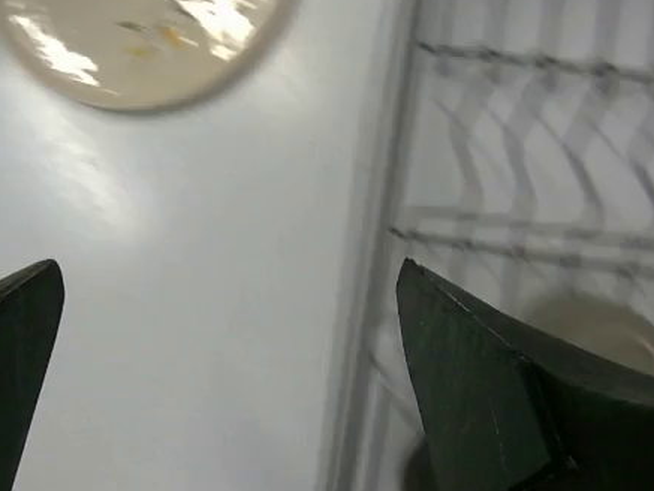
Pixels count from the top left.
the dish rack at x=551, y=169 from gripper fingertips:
27.5 centimetres
